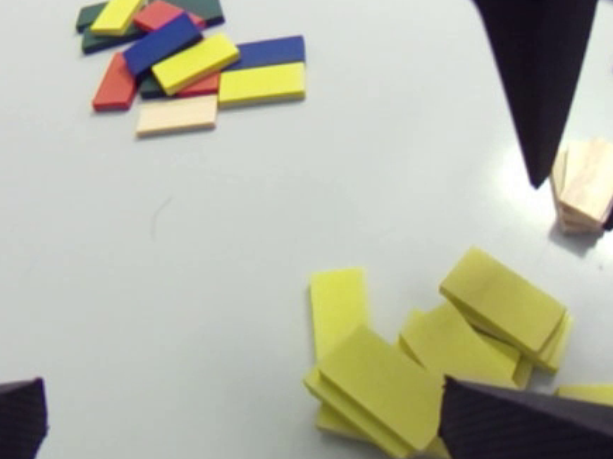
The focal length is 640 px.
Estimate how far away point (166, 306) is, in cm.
25.3
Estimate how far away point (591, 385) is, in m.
0.192
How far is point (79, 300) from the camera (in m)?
0.264
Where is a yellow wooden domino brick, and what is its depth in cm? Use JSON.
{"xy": [213, 54], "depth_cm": 31.7}
